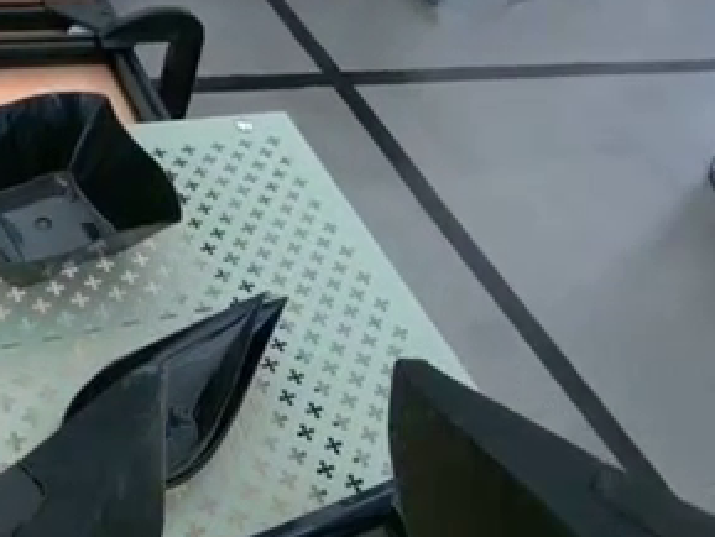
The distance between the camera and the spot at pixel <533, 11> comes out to 3.2 m.
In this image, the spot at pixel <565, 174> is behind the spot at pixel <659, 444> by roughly 0.6 m.
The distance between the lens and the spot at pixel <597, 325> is 2.0 m.
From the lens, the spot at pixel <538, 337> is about 1.9 m away.
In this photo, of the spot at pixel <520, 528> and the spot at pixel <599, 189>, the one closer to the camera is the spot at pixel <520, 528>.
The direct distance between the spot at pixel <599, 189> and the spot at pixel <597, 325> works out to 0.6 m.
